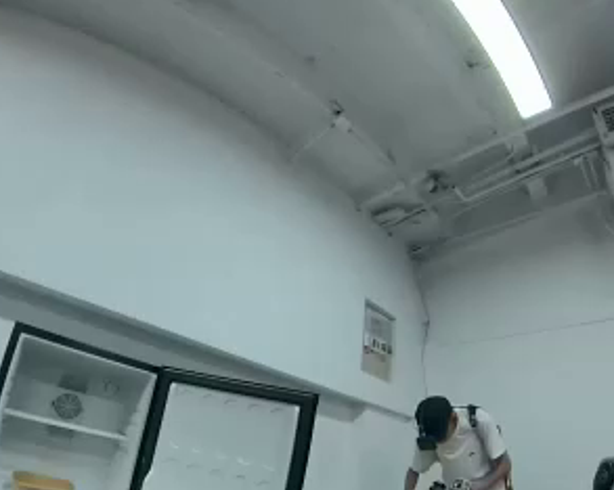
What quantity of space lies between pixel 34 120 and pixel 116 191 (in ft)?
1.820

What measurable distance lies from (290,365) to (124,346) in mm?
916

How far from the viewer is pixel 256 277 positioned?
174.4 centimetres

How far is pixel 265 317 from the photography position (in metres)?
1.683

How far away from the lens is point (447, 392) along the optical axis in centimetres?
254.2

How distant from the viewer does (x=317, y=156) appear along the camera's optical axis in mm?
2500

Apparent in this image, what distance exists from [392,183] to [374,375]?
1.485m

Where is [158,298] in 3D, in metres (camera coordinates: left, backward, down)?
(0.649, -1.284, 0.215)

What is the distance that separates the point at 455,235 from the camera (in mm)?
3039

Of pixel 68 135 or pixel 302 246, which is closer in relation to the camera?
pixel 68 135

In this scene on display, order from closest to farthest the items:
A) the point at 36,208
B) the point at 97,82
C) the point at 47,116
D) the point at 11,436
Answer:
the point at 11,436
the point at 36,208
the point at 47,116
the point at 97,82

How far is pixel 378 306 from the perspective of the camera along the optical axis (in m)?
2.528

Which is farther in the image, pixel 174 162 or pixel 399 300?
pixel 399 300

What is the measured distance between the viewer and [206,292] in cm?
147.7

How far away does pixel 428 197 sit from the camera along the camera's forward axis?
2.704 m

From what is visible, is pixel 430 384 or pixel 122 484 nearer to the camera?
pixel 122 484

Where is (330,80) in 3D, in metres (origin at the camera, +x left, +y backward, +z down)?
(-0.185, -2.139, -1.067)

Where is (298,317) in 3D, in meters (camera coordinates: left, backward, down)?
(0.039, -1.866, 0.419)

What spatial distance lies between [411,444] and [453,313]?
120.5 centimetres

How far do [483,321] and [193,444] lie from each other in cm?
268.3

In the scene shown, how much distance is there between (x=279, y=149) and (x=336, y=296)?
110.4 centimetres

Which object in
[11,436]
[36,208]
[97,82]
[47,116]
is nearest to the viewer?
[11,436]

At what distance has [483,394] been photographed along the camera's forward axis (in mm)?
2330
